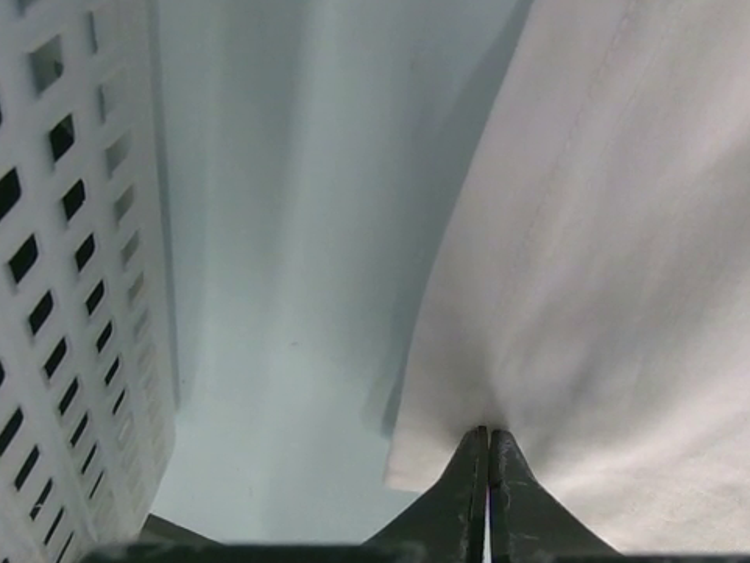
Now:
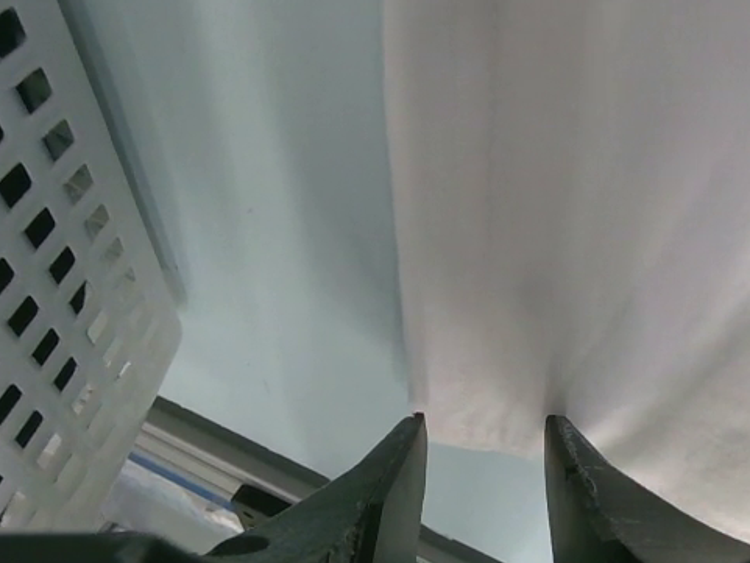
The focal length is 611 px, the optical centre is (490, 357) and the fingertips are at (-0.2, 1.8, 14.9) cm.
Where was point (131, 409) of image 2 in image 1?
[133, 520]
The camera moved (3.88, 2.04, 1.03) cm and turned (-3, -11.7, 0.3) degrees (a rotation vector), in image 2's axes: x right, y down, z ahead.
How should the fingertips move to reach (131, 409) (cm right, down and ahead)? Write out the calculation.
Same point in image 1: (133, 520)
Lens distortion: small
Without the rotation = (133, 520) rotated by (3, 11.7, -0.3) degrees = (288, 475)
Disparity in x = 288 − 131 = 157 px
Pixels from centre = 288 − 490 = -202 px
Depth = (focal length × move right − pixels from centre × move ahead) ÷ disparity = (611 × 3.88 − (-202) × 1.03) ÷ 157 = (2370.68 − (-208.06)) ÷ 157 = 2578.74 ÷ 157 = 16.4 cm
Right of the camera = (x − centre x) × depth ÷ focal length = (131 − 490) × 16.4 ÷ 611 = -9.6 cm
Down from the camera = (y − centre y) × depth ÷ focal length = (409 − 357) × 16.4 ÷ 611 = 1.4 cm
Offset = (right, down, depth) − fingertips = (-9.6, 1.4, 16.4) − (-0.2, 1.8, 14.9) = (-9.4, -0.4, 1.5) cm
If I closed now, would that point be between the fingertips? no
